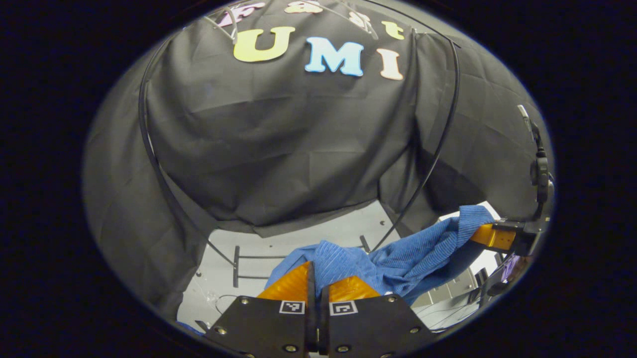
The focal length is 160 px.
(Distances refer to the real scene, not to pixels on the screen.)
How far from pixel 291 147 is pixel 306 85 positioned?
369 millimetres

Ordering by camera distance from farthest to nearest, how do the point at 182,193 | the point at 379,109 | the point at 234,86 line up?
1. the point at 379,109
2. the point at 182,193
3. the point at 234,86

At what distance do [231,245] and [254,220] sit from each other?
25.4cm

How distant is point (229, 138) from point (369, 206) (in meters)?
1.05

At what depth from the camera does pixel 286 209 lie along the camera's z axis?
968 mm

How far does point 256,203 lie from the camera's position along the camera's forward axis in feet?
2.93

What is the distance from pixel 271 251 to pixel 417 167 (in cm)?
117.7

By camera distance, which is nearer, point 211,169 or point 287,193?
point 211,169

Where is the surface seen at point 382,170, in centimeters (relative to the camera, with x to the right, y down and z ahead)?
(45.5, -8.5, 105.1)

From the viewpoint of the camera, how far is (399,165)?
3.623ft

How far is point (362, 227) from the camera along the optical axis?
988 millimetres

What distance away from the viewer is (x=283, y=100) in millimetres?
650

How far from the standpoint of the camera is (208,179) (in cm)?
71.7

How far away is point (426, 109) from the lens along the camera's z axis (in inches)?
30.37

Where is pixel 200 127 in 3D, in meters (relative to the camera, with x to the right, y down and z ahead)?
(-0.554, -0.289, 0.559)

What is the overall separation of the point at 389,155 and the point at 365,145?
252 mm

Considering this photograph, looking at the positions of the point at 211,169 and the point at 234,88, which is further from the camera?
the point at 211,169

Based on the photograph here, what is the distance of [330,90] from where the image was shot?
0.69 meters

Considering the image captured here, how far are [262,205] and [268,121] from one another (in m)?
0.55

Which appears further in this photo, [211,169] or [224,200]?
[224,200]

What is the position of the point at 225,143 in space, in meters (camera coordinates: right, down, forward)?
(-0.441, -0.206, 0.649)

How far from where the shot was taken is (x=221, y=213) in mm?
879

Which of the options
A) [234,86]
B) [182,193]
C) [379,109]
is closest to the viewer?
[234,86]
